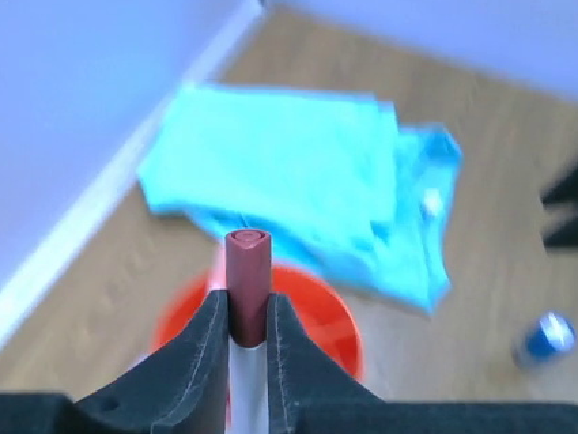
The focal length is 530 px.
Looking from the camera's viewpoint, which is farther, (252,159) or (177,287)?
(252,159)

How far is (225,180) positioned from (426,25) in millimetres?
367

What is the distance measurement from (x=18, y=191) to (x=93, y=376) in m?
0.18

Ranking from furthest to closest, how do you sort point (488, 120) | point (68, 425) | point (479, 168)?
point (488, 120) > point (479, 168) > point (68, 425)

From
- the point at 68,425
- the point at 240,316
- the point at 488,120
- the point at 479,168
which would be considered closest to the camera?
the point at 68,425

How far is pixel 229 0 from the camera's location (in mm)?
699

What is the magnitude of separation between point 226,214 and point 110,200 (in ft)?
0.45

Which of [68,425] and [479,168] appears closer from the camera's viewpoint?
[68,425]

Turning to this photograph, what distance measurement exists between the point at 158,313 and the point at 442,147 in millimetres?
340

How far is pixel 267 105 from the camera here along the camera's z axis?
0.61 meters

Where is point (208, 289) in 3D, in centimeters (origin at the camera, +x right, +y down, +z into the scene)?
(-6.1, 5.5, 40.1)

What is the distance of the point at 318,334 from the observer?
1.371 ft

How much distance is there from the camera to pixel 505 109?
63.4cm

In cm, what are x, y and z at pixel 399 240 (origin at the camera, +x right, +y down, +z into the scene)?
(10.7, 2.3, 52.3)

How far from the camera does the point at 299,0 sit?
0.77 m

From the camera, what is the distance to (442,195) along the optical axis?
0.56 meters

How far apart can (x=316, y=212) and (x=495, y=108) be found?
270 mm

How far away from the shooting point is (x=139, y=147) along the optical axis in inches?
23.81

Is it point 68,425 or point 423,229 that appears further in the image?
point 423,229

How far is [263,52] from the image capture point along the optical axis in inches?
27.03

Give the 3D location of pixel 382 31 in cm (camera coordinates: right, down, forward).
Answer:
(12.9, -25.4, 74.6)

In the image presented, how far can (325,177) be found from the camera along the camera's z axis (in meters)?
0.56

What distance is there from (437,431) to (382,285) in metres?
0.47
